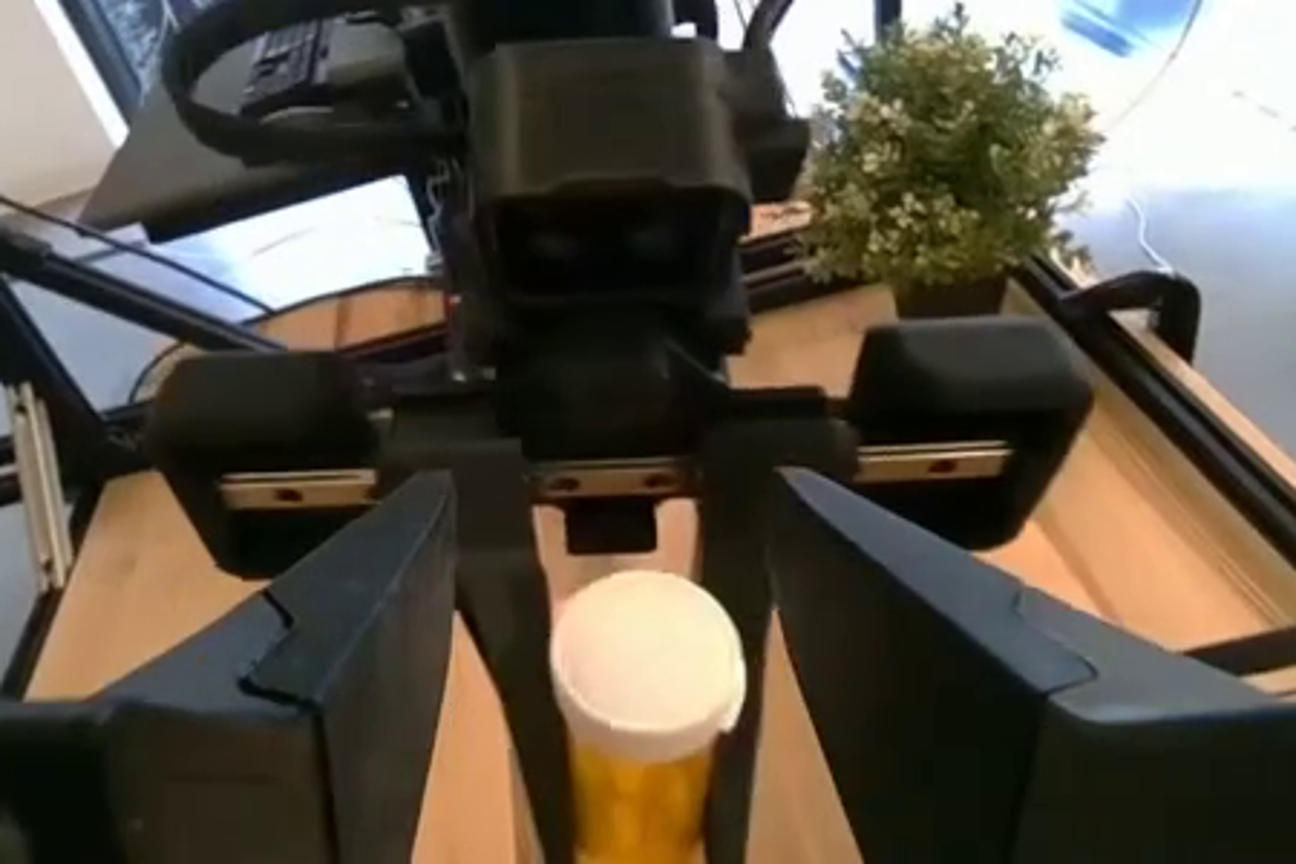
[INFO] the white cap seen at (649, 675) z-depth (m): 0.13
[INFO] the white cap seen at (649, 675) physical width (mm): 26
